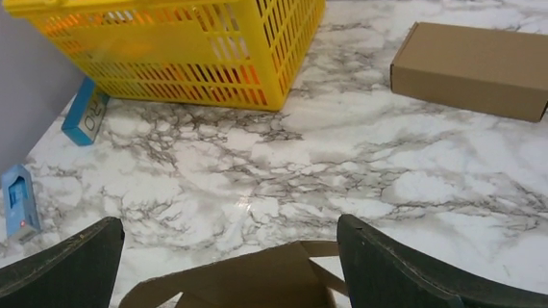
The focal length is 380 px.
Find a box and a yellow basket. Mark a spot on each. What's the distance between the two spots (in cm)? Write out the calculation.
Box: pixel (491, 71), depth: about 44.4 cm
Yellow basket: pixel (222, 41), depth: about 48.5 cm
Difference in the image plane: about 32.6 cm
Depth difference = 48.5 - 44.4 = 4.1 cm
Distance = sqrt(difference in the image plane^2 + depth difference^2) = sqrt(32.6^2 + 4.1^2) = 32.9 cm
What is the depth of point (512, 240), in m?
0.385
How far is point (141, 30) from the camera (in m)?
0.518
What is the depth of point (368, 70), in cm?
58.1
